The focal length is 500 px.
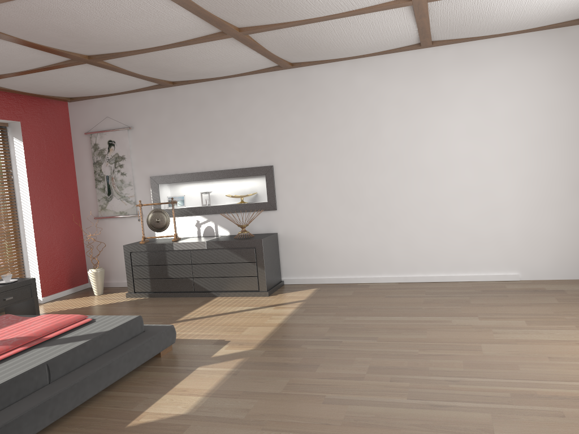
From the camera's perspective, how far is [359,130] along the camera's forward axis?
5.36m

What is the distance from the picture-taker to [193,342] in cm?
391

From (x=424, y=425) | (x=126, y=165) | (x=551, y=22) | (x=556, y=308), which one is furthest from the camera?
(x=126, y=165)

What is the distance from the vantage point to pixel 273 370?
10.5 feet

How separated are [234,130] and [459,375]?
12.5ft

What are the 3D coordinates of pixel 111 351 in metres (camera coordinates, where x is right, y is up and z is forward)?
(-1.16, -0.87, 3.26)

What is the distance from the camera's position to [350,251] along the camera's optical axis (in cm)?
552

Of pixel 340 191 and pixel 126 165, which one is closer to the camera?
pixel 340 191

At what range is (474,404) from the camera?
99.2 inches

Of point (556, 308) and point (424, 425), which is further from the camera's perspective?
point (556, 308)

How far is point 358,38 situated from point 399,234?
2.11m

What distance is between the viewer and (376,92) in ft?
17.3

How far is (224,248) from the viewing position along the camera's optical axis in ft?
17.6

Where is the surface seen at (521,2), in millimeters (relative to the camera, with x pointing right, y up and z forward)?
(1676, 1553, 3630)

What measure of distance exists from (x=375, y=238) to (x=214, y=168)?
6.70 ft

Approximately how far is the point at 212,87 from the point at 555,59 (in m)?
3.57

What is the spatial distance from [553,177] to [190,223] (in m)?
3.98

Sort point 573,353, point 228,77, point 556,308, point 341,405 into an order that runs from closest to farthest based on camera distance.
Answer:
1. point 341,405
2. point 573,353
3. point 556,308
4. point 228,77

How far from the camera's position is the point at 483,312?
407 centimetres

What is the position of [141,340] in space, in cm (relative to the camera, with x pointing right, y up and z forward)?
(-101, -85, 344)

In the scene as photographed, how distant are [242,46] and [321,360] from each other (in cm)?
268

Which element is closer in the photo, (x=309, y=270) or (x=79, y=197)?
(x=309, y=270)

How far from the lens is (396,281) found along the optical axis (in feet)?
17.6
